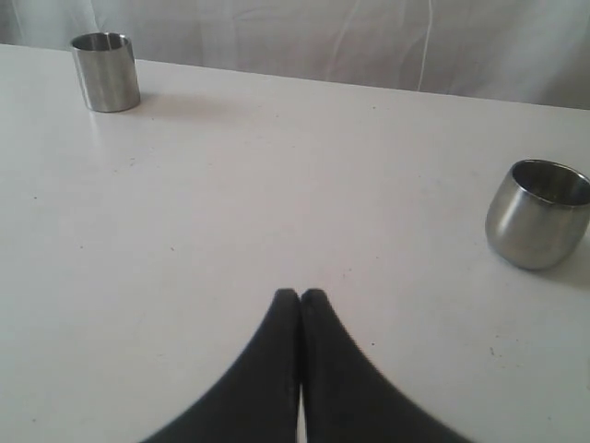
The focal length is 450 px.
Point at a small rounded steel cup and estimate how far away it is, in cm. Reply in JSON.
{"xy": [537, 213], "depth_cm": 35.7}
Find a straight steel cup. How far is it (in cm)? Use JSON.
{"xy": [106, 70], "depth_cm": 56.7}
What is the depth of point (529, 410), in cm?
28.8
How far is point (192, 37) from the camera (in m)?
0.817
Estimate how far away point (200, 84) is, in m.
0.707
